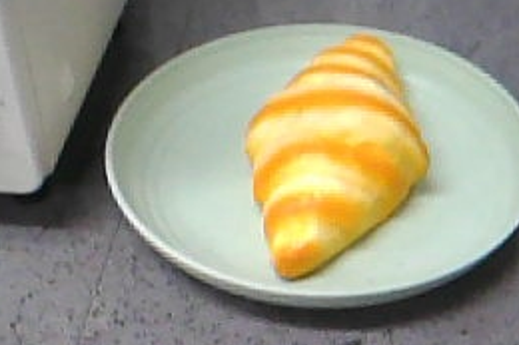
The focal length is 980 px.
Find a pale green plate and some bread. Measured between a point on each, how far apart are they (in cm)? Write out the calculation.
Pale green plate: at (178, 166), depth ≈ 46.6 cm
Bread: at (338, 152), depth ≈ 41.8 cm
Difference across the image ≈ 7.4 cm
Depth difference = 46.6 - 41.8 = 4.8 cm
Distance = √(difference across the image² + depth difference²) = √(7.4² + 4.8²) = 8.8 cm
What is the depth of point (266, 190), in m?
0.42
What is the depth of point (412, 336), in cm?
39.9
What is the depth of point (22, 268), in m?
0.42
